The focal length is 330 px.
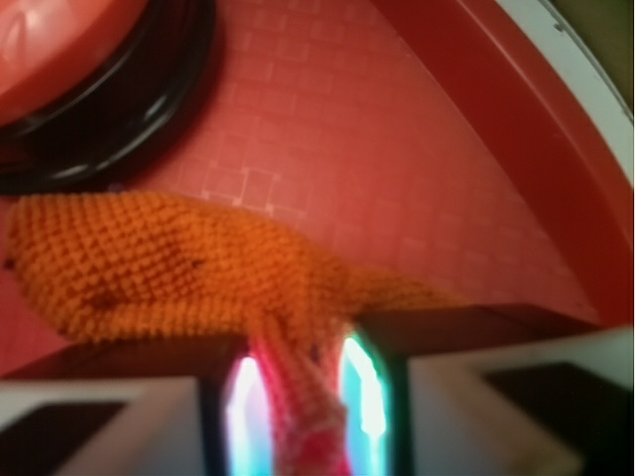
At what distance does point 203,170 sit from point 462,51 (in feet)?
0.237

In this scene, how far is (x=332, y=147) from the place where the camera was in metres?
0.088

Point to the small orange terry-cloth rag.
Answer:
(169, 274)

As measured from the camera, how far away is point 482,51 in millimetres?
73

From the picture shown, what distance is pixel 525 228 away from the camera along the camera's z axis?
3.38 inches

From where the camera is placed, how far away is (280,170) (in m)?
0.086

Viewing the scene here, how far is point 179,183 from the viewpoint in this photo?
0.279 feet

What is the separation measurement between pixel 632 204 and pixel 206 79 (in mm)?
109

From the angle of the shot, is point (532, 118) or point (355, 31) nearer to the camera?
point (532, 118)

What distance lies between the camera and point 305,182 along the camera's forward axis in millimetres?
86

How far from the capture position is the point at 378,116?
0.089m

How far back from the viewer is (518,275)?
3.33 inches

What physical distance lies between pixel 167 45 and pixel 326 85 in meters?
0.042

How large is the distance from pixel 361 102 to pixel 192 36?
0.154ft

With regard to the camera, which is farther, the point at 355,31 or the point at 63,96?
the point at 355,31

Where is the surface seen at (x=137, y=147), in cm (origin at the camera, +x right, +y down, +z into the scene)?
(-4.1, -2.4, 7.9)

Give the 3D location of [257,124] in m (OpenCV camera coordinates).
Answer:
(-0.012, -0.032, 0.088)
